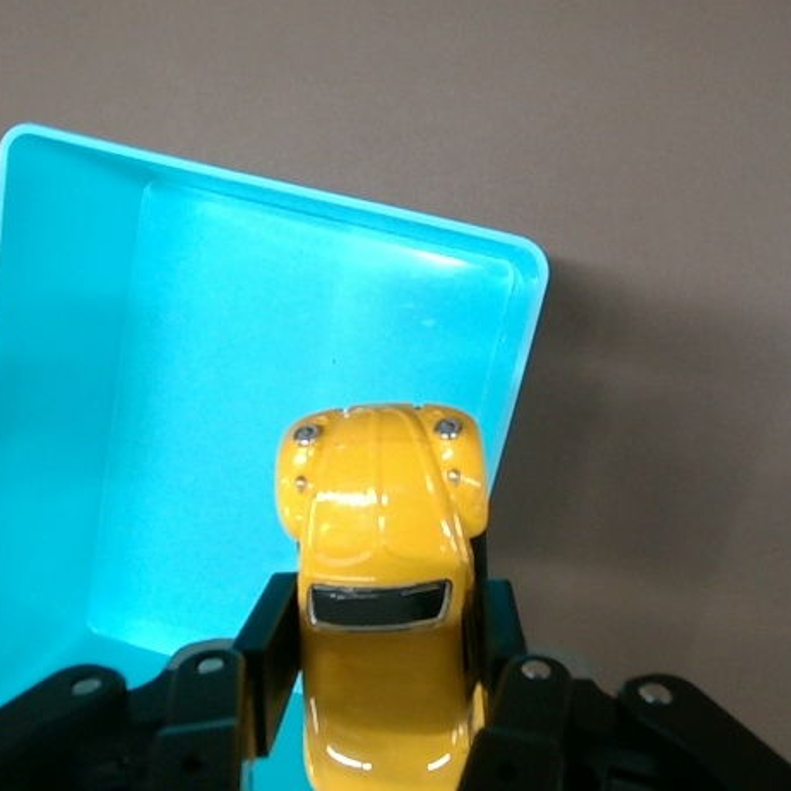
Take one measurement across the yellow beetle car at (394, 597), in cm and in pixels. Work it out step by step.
Physical span ≈ 3.7 cm
Edges: (298, 597), (471, 597)
Span in pixels = 471 - 298 = 173 px
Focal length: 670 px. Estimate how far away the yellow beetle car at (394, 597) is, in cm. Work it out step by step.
Depth = focal length · physical span / span in pixels = 670 · 3.7 / 173 = 14.3 cm
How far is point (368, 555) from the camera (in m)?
0.140
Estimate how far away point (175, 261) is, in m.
0.389
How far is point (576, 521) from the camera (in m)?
0.392
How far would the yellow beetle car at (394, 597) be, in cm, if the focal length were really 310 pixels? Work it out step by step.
Depth = focal length · physical span / span in pixels = 310 · 3.7 / 173 = 6.6 cm
